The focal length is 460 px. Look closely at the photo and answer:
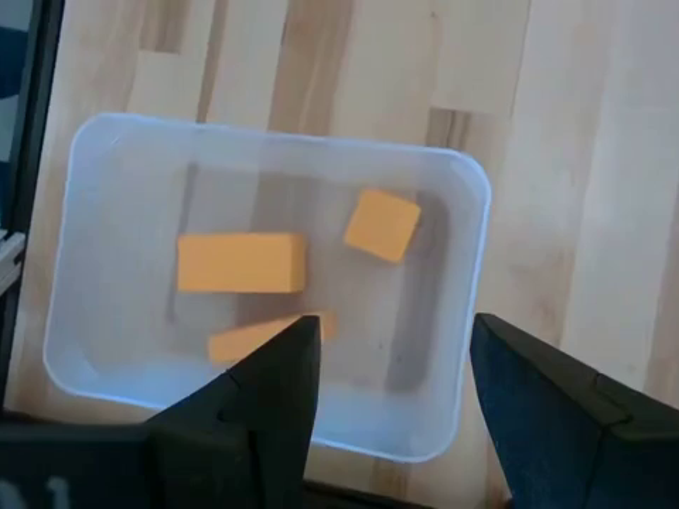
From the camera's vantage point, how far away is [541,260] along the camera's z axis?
0.24 meters

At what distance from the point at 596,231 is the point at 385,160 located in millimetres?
117

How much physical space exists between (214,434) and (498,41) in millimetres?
254

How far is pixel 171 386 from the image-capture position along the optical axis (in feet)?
0.74

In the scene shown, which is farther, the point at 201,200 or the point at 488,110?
the point at 201,200

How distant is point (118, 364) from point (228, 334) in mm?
58

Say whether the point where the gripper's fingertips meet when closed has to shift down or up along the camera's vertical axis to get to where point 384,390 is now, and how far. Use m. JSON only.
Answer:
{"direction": "down", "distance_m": 0.055}

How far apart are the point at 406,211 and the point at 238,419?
170 millimetres

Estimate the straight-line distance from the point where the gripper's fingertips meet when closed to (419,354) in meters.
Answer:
0.15

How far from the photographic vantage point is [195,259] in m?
0.23

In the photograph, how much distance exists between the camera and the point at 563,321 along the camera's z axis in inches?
9.26

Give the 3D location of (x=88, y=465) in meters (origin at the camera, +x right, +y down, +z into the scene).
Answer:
(-0.020, 0.017, 0.036)

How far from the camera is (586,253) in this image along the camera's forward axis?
0.23 m

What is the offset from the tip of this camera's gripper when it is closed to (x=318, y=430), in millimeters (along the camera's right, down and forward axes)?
(-23, 58, 91)

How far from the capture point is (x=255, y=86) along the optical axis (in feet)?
0.87

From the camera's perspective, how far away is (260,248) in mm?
229

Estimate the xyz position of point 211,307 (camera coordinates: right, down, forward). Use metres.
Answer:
(-0.073, 0.030, 0.262)

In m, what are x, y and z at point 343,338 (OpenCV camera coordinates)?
(0.002, 0.047, 0.254)

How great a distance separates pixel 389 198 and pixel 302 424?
5.96 inches

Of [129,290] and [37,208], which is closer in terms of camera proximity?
[129,290]

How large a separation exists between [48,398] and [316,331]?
10.42 inches

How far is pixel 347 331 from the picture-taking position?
253mm

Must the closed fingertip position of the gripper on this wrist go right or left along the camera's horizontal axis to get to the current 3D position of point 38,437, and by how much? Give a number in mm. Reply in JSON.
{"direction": "left", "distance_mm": 37}

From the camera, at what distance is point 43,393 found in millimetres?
284
